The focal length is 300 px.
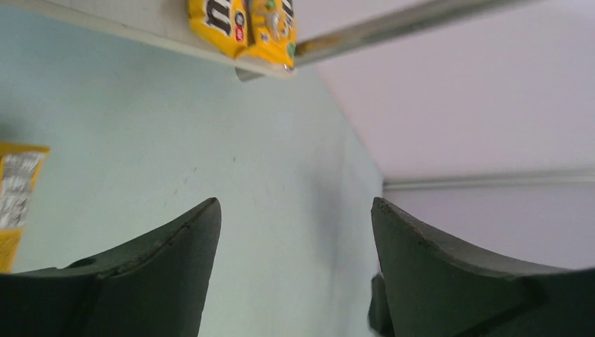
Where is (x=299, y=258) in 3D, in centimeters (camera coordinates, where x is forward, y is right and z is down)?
(44.9, 0.1, 13.2)

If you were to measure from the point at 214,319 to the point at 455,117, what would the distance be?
561 mm

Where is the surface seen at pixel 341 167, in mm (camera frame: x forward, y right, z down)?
(616, 86, -5)

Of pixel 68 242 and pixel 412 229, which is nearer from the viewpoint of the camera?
pixel 412 229

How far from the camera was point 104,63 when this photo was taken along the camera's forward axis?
0.225 m

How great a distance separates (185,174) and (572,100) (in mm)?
636

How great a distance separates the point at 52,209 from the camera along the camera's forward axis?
0.190 metres

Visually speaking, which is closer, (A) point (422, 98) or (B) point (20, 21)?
(B) point (20, 21)

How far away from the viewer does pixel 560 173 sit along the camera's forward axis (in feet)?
2.308

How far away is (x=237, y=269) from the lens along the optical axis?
333 millimetres

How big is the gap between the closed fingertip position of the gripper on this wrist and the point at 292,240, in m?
0.297

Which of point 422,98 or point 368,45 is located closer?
point 368,45

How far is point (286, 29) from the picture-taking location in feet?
0.925

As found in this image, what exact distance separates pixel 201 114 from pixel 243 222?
0.425 feet

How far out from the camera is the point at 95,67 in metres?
0.219

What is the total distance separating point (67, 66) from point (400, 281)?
0.800ft

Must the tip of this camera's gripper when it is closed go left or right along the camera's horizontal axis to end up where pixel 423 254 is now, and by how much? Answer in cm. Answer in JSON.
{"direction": "right", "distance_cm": 3.8}

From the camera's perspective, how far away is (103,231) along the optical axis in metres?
0.216

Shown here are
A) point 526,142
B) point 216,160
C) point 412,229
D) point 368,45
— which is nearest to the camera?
point 412,229

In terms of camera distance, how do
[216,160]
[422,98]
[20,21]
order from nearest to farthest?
1. [20,21]
2. [216,160]
3. [422,98]

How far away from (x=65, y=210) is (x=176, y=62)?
0.521ft

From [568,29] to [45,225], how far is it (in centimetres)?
61.5

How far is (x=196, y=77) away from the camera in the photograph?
0.302 meters

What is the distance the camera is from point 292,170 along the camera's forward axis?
1.470 ft

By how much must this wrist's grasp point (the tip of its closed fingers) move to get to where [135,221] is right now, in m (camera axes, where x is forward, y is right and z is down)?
(0.088, -0.128, 0.023)

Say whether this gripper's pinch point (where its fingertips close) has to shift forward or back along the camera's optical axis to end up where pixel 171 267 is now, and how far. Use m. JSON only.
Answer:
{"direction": "back", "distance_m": 0.058}

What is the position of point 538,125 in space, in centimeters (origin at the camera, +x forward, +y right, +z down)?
(58.4, 46.9, -8.7)
